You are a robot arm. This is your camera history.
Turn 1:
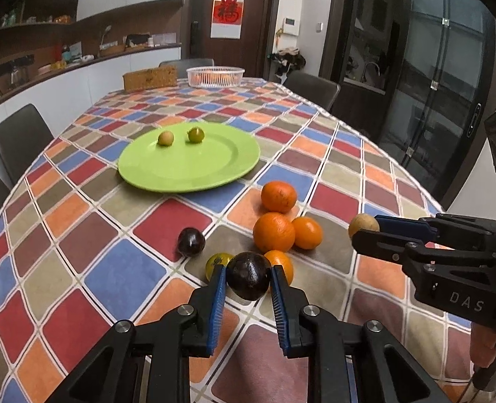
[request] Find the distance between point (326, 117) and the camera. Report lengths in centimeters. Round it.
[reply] 60 cm
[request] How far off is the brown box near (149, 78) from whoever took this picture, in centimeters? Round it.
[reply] 76 cm
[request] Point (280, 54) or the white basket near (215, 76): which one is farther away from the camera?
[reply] point (280, 54)
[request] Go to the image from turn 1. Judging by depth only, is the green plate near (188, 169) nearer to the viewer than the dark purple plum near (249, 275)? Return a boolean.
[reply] false
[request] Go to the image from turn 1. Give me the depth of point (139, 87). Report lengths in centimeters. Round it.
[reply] 77 cm
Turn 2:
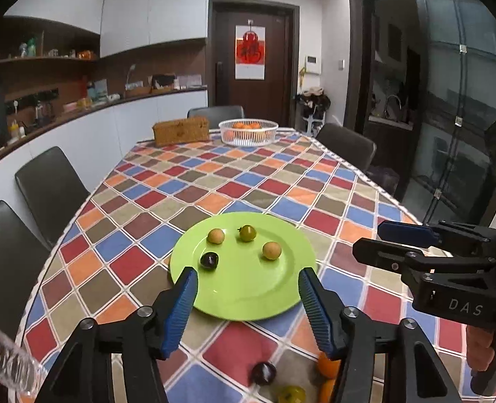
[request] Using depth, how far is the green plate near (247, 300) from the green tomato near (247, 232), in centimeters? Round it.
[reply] 12 cm
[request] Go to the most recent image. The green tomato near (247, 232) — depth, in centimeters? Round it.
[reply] 35 cm
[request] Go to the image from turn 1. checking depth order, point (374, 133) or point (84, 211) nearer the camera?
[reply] point (84, 211)
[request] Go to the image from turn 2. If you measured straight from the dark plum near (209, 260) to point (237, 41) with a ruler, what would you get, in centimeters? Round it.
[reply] 243 cm
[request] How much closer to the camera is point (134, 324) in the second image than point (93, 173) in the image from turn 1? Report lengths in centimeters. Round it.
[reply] 22 cm
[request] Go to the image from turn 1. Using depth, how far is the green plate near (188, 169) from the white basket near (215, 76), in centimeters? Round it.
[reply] 68 cm
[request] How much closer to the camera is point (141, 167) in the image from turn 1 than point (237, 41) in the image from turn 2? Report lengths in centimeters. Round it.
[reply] 157 cm
